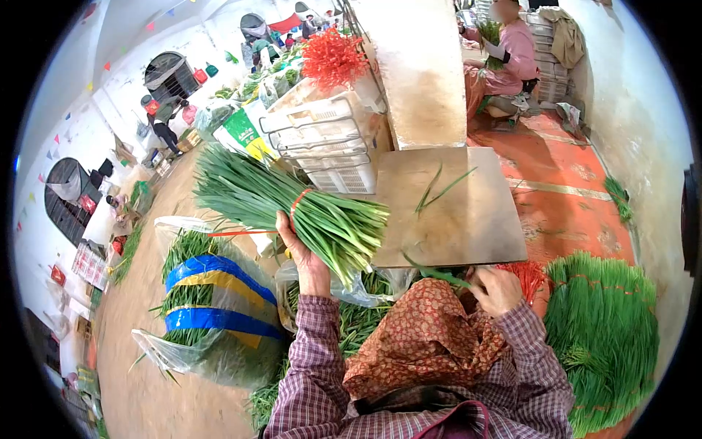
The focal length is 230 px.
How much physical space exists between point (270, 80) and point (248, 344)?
2.257 m

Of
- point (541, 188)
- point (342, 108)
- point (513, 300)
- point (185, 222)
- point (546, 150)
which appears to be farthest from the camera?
point (546, 150)

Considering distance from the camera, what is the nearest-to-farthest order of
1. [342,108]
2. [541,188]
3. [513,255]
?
[513,255]
[342,108]
[541,188]

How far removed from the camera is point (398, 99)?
0.666 m

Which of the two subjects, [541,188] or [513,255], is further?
[541,188]

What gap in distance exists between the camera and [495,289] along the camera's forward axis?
30.1 cm

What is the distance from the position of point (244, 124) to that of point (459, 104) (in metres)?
1.238

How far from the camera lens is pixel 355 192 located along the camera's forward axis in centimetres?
124.9

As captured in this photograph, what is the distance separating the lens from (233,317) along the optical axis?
21.27 inches

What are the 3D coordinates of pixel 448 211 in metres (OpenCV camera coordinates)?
(0.252, -0.026, 0.590)

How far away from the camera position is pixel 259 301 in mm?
700

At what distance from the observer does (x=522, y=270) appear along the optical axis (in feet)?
2.269

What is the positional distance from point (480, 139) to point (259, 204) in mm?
1446

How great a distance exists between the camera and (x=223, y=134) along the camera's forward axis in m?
1.139

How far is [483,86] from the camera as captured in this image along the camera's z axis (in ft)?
3.353

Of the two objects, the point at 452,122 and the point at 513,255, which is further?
the point at 452,122

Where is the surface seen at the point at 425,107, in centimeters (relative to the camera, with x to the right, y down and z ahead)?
(22.7, -37.7, 65.7)

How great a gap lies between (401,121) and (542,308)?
3.036 ft

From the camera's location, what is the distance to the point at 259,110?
4.075ft

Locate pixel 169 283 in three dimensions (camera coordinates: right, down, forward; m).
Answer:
(-0.659, 0.219, 0.561)

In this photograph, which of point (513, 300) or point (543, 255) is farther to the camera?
point (543, 255)

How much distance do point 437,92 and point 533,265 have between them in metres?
0.762

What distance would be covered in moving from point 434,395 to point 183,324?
649mm
